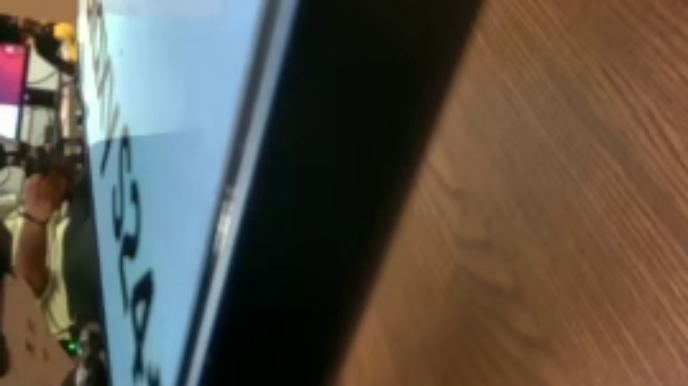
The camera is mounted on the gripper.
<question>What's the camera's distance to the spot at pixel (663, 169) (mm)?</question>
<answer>About 342 millimeters.</answer>
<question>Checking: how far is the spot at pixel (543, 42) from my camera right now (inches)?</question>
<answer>It's about 16.1 inches away.</answer>
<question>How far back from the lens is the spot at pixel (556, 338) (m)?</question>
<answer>I'd say 0.391 meters.</answer>
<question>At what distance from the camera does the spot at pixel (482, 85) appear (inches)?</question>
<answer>About 17.9 inches from the camera.</answer>
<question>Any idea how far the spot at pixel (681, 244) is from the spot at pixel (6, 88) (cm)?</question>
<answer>I'd say 302.7 centimeters.</answer>
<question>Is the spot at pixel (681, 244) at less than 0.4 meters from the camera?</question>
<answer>yes</answer>
